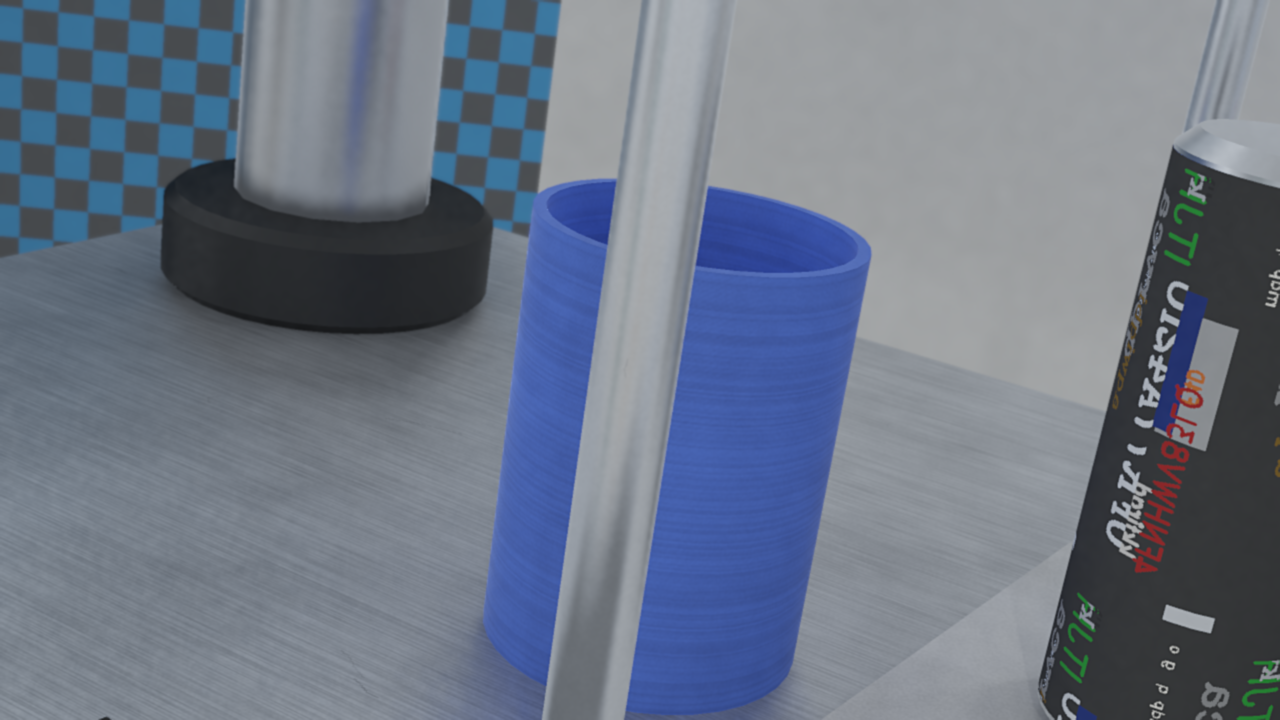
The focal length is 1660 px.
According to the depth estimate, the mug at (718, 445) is 14.1 in from the camera.
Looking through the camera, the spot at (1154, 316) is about 13.0 in away.
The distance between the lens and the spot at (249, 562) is 16.5 in.
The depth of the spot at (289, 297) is 22.7 in.
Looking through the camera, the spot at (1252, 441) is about 12.6 in away.
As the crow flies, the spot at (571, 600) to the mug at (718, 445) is 4.1 in.
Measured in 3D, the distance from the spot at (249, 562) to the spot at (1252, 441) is 9.5 in.
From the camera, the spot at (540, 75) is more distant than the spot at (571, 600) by 88.7 in.
